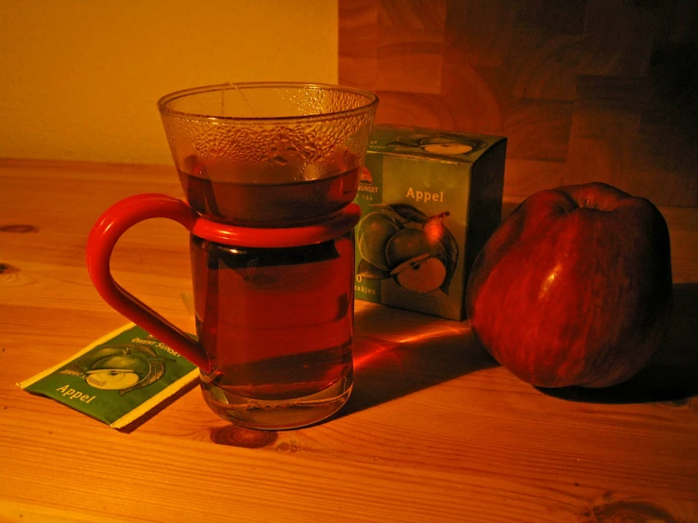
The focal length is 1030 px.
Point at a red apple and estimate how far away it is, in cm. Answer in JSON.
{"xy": [573, 286], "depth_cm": 36.9}
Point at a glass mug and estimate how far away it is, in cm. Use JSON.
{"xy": [260, 244], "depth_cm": 34.3}
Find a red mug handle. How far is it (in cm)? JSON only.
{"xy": [119, 294], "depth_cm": 34.6}
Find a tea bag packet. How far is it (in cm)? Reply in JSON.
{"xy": [116, 376], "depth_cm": 39.9}
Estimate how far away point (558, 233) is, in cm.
37.6
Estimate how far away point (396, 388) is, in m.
0.396
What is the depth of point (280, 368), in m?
0.362
